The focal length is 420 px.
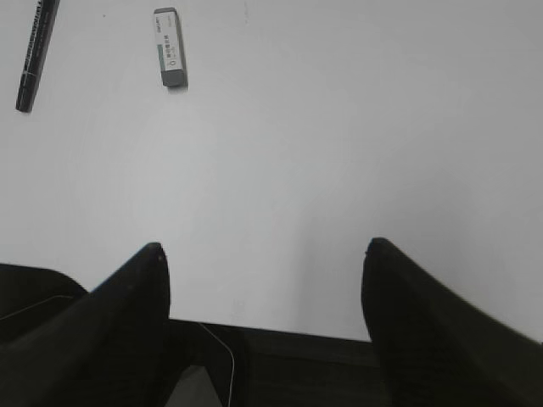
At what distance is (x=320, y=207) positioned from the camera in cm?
29.8

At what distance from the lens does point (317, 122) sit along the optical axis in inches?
12.06

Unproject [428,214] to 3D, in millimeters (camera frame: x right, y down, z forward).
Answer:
(111, 19, 299)

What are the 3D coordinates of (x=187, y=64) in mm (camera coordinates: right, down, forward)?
(-63, -91, 310)

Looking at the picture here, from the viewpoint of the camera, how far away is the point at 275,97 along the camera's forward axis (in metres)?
0.31

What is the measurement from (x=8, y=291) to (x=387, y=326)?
0.29m

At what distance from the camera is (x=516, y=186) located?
303 millimetres

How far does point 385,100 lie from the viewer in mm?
309

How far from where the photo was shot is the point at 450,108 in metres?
0.31

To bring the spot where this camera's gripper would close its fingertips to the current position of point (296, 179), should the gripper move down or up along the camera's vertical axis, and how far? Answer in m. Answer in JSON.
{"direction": "up", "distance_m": 0.032}

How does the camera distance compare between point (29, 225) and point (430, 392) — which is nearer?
point (430, 392)

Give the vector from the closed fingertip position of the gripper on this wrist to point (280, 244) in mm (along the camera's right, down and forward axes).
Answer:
(6, 15, 174)

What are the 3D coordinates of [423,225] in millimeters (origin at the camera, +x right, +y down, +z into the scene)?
(107, 27, 298)

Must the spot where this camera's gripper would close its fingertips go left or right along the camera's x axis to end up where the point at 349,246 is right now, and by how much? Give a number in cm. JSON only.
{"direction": "right", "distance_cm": 5.6}

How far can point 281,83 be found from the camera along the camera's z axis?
1.015 ft

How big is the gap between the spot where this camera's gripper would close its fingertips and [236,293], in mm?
177

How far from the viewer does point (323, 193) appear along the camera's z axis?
0.30 m

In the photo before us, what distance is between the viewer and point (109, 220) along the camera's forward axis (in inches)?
11.61

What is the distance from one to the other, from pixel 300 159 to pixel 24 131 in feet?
0.66

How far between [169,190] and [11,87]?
0.14 meters

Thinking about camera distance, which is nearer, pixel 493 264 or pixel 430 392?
pixel 430 392

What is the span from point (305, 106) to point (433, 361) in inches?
9.74

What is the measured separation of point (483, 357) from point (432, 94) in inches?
10.84

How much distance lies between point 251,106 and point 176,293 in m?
0.14
